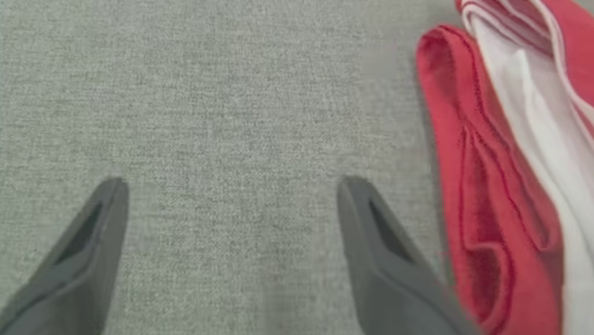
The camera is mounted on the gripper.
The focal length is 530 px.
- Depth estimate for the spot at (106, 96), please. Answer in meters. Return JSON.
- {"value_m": 0.186}
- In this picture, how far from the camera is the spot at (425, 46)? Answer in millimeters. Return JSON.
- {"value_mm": 227}
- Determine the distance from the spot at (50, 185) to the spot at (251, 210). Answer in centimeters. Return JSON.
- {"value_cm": 6.4}
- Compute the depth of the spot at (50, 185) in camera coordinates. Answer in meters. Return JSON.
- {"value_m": 0.157}
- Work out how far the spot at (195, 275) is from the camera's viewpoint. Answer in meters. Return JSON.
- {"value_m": 0.147}
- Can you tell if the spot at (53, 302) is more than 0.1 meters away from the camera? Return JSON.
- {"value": false}
